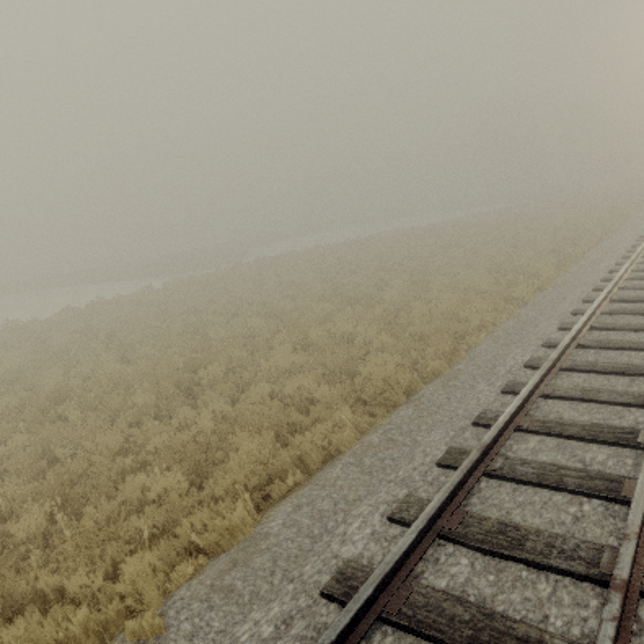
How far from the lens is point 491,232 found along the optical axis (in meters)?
31.9

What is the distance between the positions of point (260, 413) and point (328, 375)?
2359mm

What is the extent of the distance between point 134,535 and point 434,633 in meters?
4.21

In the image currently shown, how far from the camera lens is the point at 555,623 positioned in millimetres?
4028

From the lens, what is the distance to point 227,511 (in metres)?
6.87

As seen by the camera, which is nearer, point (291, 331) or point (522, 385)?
point (522, 385)

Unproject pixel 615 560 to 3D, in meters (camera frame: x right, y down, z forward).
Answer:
(2.26, 1.79, 4.40)

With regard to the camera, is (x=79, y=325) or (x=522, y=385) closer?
(x=522, y=385)

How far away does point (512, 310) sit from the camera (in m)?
12.8

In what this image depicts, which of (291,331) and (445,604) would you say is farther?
(291,331)

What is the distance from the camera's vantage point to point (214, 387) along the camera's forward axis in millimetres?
11291

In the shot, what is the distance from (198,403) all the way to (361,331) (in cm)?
477

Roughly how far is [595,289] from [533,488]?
8700 mm

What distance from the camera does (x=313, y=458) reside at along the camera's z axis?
771cm

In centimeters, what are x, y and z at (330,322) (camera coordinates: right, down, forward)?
(22, -8, 1578)

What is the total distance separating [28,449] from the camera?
350 inches

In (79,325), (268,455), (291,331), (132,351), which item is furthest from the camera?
(79,325)

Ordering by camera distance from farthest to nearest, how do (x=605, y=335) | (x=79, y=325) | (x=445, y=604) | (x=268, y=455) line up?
(x=79, y=325), (x=605, y=335), (x=268, y=455), (x=445, y=604)

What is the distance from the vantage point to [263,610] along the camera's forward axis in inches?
184

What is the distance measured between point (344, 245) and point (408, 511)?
33.6 metres

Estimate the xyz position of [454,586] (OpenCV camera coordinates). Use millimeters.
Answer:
(1034, 2042, 4505)
